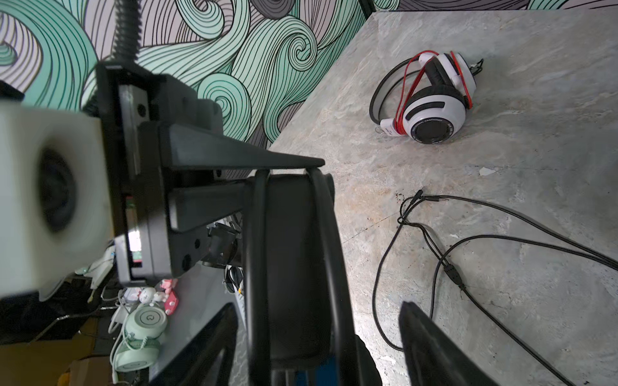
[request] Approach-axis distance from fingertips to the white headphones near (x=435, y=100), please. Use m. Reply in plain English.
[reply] The along-axis distance from the fingertips to the white headphones near (x=435, y=100) works out to 0.307 m.
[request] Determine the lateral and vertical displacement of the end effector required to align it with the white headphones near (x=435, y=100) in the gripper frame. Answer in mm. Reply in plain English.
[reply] To center the white headphones near (x=435, y=100) on the tool axis, the gripper moves 191 mm to the right and 51 mm up.
